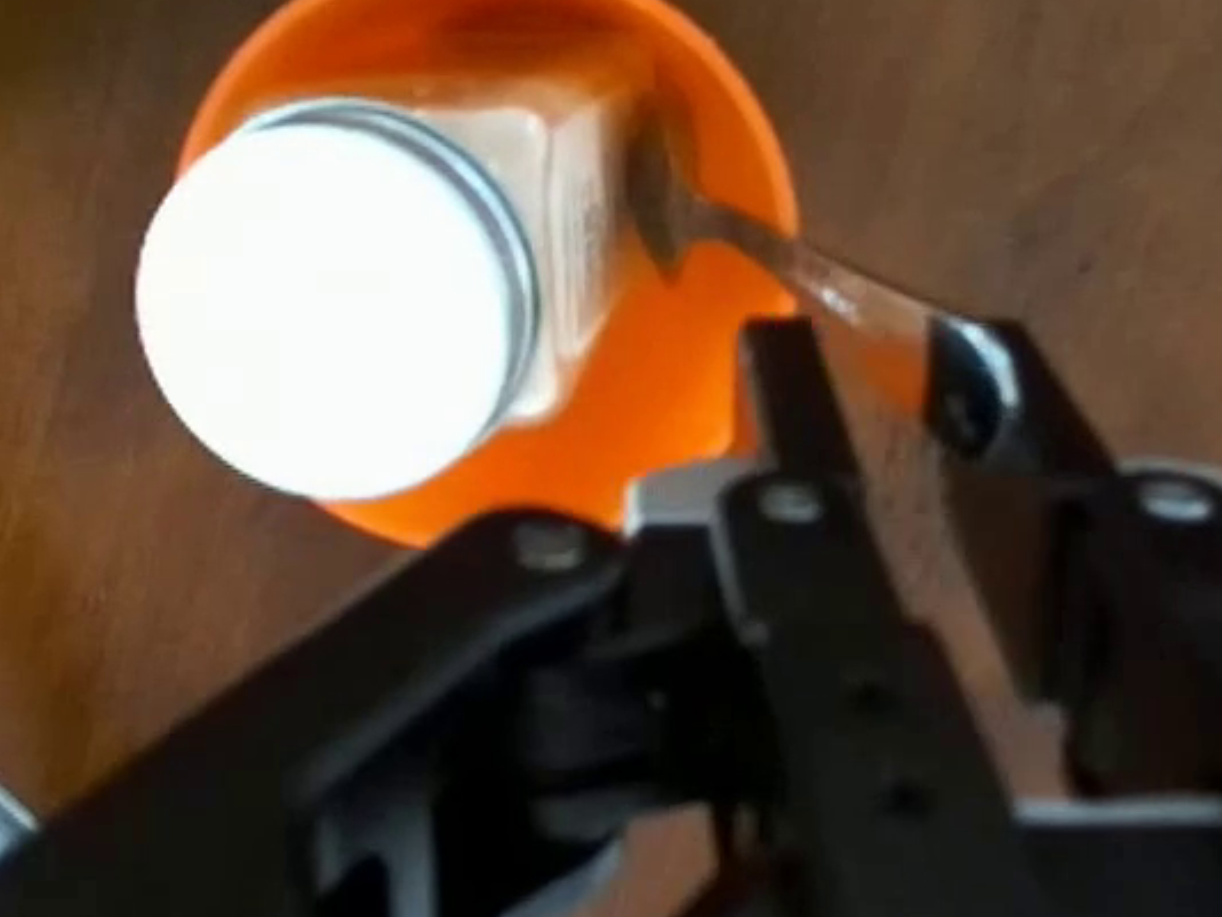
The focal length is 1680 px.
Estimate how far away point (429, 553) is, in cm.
12.1
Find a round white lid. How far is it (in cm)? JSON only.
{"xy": [324, 280], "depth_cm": 18.1}
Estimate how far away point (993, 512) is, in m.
0.157
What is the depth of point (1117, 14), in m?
0.293
